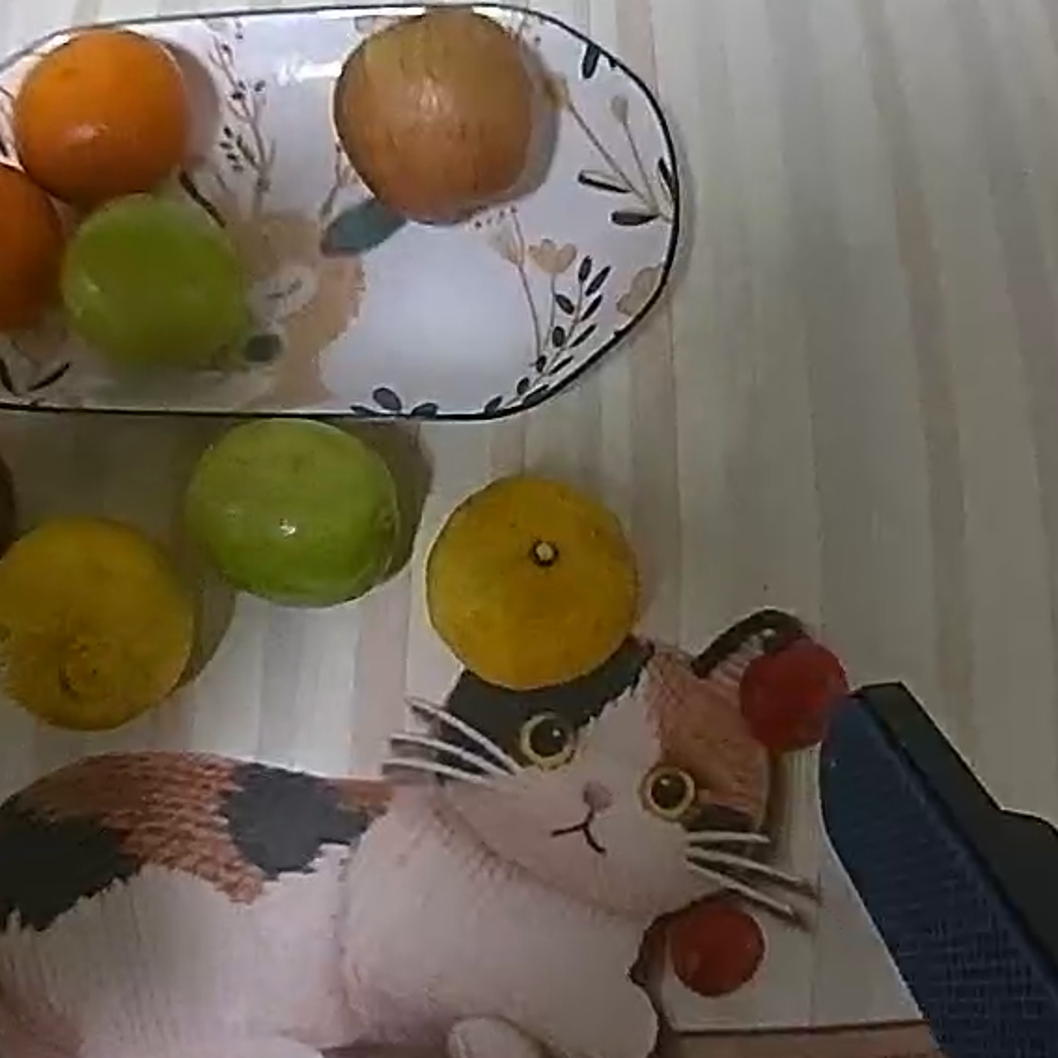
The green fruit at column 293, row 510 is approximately 0.060 m in width.
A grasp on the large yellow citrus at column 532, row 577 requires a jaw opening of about 0.056 m.
